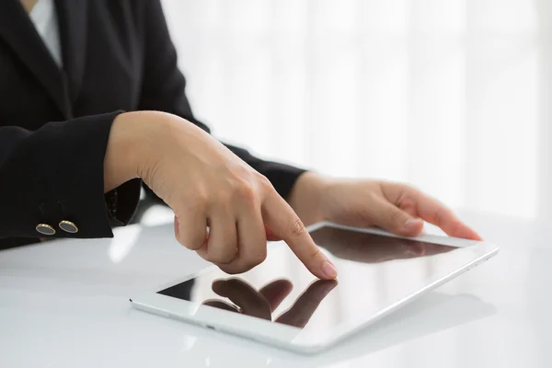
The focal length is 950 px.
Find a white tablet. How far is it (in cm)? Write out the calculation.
Position in the image: (313, 300)
Endpoints: (133, 305), (495, 253)
Span in the image = sqrt((495 - 133)^2 + (305 - 253)^2) = 366 px
Actual span ≈ 25.5 cm
Depth = focal length * actual span / span in the image = 950 * 25.5 / 366 = 66.2 cm
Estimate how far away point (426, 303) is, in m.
0.667
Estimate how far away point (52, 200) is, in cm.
72.8
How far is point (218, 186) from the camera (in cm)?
66.9
